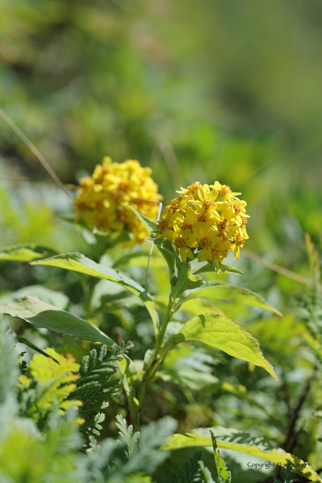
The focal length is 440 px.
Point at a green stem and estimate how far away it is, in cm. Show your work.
Location: (156, 356)
Edge pixels: (140, 406), (173, 299)
Apparent span = sqrt((173 - 140)^2 + (406 - 299)^2) = 112 px
Real span: about 6.0 cm
Distance from the camera = focal length * real span / apparent span = 440 * 6.0 / 112 = 23.6 cm
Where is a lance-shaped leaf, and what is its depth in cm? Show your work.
Location: (100, 272)
Edge pixels: (32, 262), (153, 301)
Apparent span = sqrt((153 - 32)^2 + (301 - 262)^2) = 127 px
Real span: about 6.3 cm
Distance from the camera = focal length * real span / apparent span = 440 * 6.3 / 127 = 21.8 cm
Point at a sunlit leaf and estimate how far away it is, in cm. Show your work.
Location: (221, 338)
Edge pixels: (183, 326), (273, 368)
Apparent span = sqrt((273 - 183)^2 + (368 - 326)^2) = 99 px
Real span: about 4.7 cm
Distance from the camera = focal length * real span / apparent span = 440 * 4.7 / 99 = 20.9 cm
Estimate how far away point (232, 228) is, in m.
0.221
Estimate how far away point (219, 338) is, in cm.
21.0
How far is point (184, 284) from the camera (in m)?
0.219
